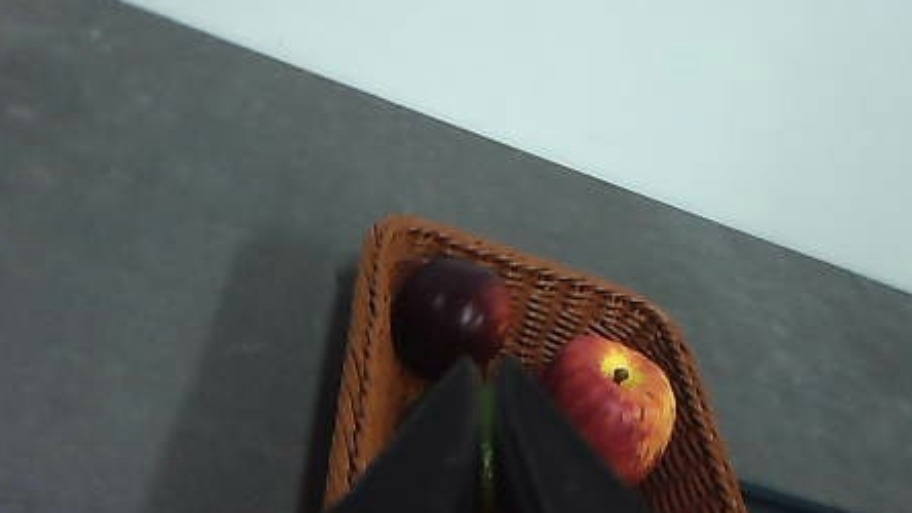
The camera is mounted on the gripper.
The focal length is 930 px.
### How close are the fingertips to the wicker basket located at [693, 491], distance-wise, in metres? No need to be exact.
0.36

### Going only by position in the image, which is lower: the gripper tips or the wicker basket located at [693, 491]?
the wicker basket located at [693, 491]

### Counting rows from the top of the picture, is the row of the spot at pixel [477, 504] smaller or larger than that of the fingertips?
larger

